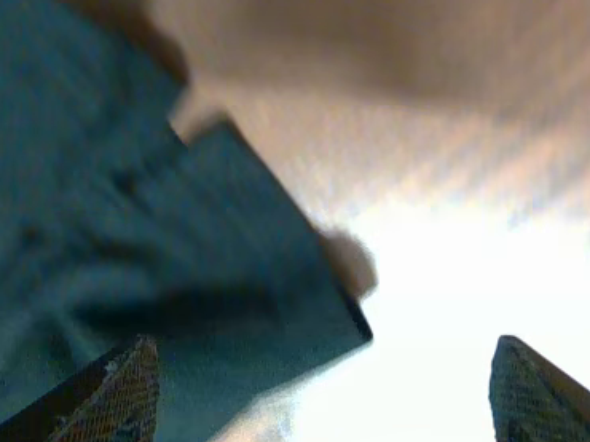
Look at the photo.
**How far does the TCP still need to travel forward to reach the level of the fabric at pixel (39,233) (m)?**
That'd be 0.094 metres.

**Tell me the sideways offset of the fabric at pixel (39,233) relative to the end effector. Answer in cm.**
10.6 centimetres left, approximately.

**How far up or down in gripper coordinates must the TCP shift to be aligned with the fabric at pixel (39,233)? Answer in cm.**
Move the gripper 2.5 centimetres down.

